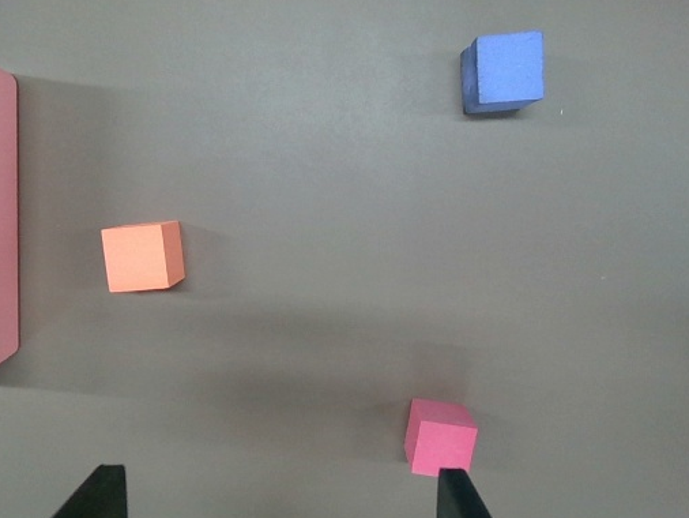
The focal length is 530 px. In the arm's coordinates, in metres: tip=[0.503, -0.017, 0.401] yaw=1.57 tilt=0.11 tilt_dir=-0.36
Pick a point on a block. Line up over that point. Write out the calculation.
Block: at (142, 252)
Where the gripper would land: (323, 264)
Gap right in the image ≈ -0.170 m
Gap up in the image ≈ 0.024 m
Image right, in the arm's axes = (cos(yaw), sin(yaw)) = (cos(1.57), sin(1.57)) = (0.001, 1.000)
Image up, in the arm's axes = (-sin(yaw), cos(yaw)) = (-1.000, 0.001)
Move = gap right × image right + gap up × image up = -0.170 × (0.001, 1.000) + 0.024 × (-1.000, 0.001) = (-0.024, -0.170) m
New position = tip + move = (0.503, -0.017) + (-0.024, -0.170) = (0.479, -0.187) m
Distance to move = √((-0.024)² + (-0.170)²) = 0.172 m
Lined up to begin with (within 0.02 m)? 0.172 ≥ 0.02, so no
